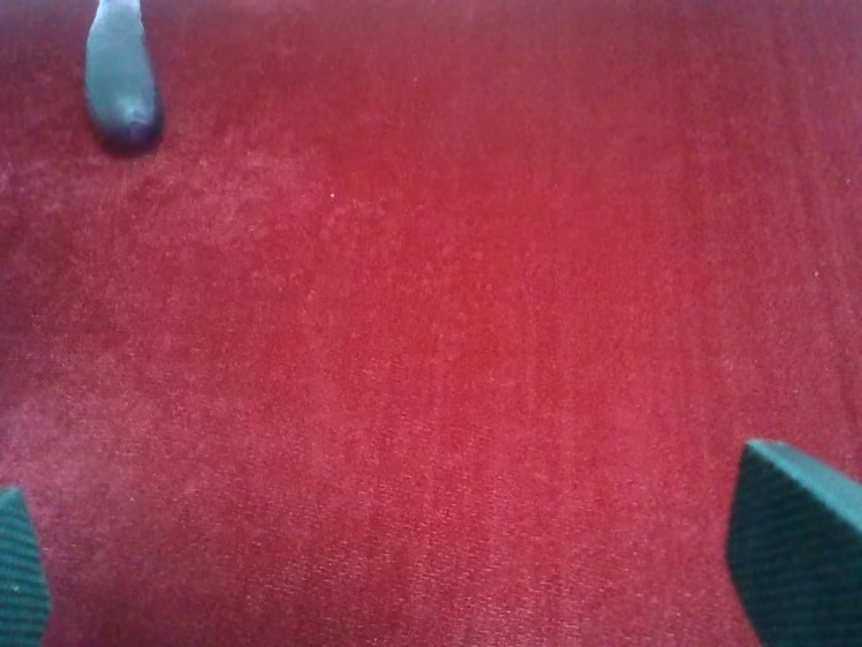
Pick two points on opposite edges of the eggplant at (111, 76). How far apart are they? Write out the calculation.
Physical size: about 4.0 cm
Edge pixels: (85, 82), (152, 68)
Size in pixels = sqrt((152 - 85)^2 + (82 - 68)^2) = 68 px
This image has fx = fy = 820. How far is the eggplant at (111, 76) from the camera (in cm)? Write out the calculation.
Depth = focal length * physical size / size in pixels = 820 * 4.0 / 68 = 48.2 cm
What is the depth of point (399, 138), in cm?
50.8
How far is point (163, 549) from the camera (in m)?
0.377
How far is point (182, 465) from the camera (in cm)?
39.8
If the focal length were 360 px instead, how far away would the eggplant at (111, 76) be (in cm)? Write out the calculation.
Depth = focal length * physical size / size in pixels = 360 * 4.0 / 68 = 21.2 cm
